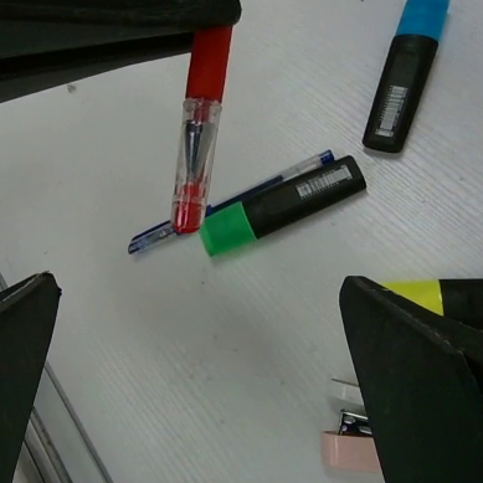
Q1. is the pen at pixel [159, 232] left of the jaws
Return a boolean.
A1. true

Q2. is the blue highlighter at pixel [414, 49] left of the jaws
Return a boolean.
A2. false

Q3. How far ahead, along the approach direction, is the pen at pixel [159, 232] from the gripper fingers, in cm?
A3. 12.8 cm

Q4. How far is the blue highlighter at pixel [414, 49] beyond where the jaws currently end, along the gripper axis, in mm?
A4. 189 mm

